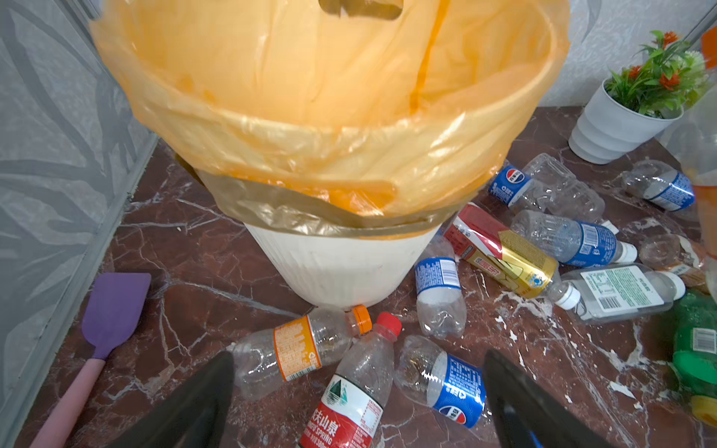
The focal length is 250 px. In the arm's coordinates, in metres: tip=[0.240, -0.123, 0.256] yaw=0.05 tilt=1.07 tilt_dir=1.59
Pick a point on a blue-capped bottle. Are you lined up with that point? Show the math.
Blue-capped bottle: pixel (439, 381)
Going straight down, the gripper lands at: (343, 393)
Gap right in the picture: about 0.101 m
Gap up in the picture: about 0.008 m
Picture right, in the arm's axes = (cos(yaw), sin(yaw)) = (cos(0.05), sin(0.05)) = (0.999, 0.050)
Picture up, in the arm's axes = (-sin(yaw), cos(yaw)) = (-0.050, 0.999)
Move = gap right * picture right + gap up * picture up = 0.101 * (0.999, 0.050) + 0.008 * (-0.050, 0.999) = (0.100, 0.013) m
Target = tip + move = (0.240, -0.123) + (0.100, 0.013) = (0.340, -0.110) m
Length of the move = sqrt(0.100^2 + 0.013^2) = 0.101 m
Lined up (within 0.02 m)? 0.101 >= 0.02, so no
